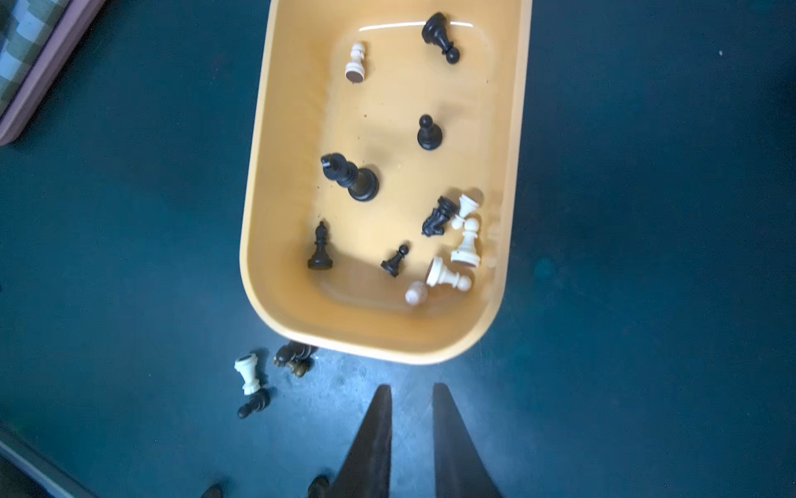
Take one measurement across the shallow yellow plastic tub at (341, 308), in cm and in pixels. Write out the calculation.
True size ≈ 16.4 cm
Edge pixels: (250, 160), (515, 186)
Size in pixels = sqrt((515 - 250)^2 + (186 - 160)^2) = 266 px
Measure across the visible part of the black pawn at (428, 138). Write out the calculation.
True size ≈ 2.4 cm
Edge pixels: (427, 150), (432, 119)
Size in pixels = sqrt((432 - 427)^2 + (150 - 119)^2) = 31 px
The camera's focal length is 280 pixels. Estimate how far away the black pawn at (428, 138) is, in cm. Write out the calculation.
Depth = focal length * true size / size in pixels = 280 * 2.4 / 31 = 21.7 cm
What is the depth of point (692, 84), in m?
0.198
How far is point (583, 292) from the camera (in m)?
0.204
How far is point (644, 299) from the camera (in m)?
0.196
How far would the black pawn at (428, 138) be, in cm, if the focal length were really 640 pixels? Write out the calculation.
Depth = focal length * true size / size in pixels = 640 * 2.4 / 31 = 49.5 cm
